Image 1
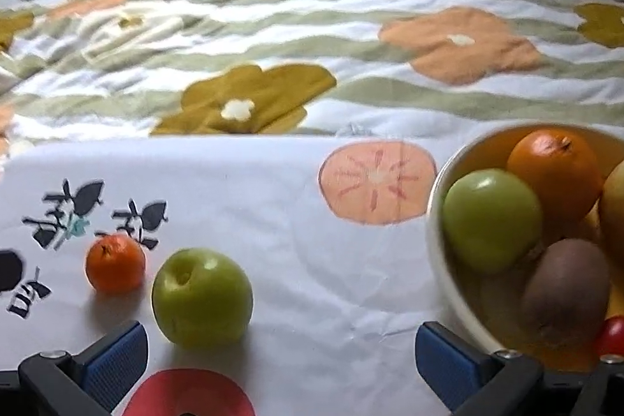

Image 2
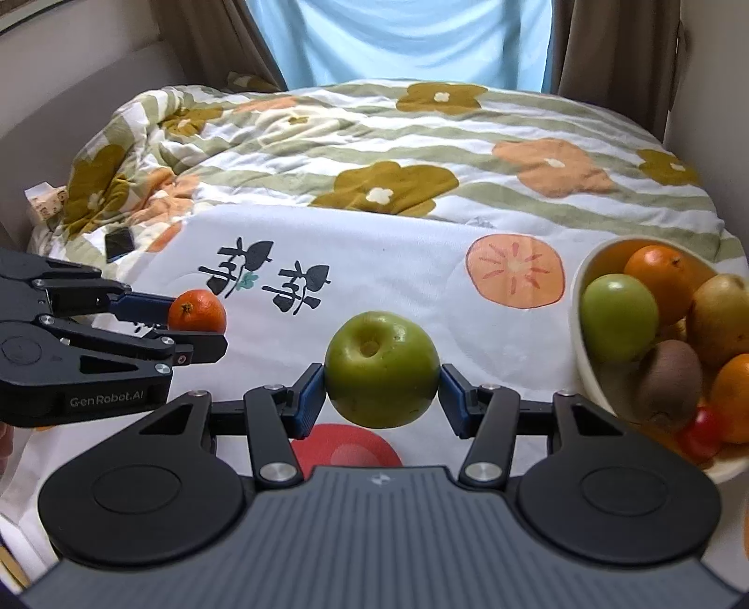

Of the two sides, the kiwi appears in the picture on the right.
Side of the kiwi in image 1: right.
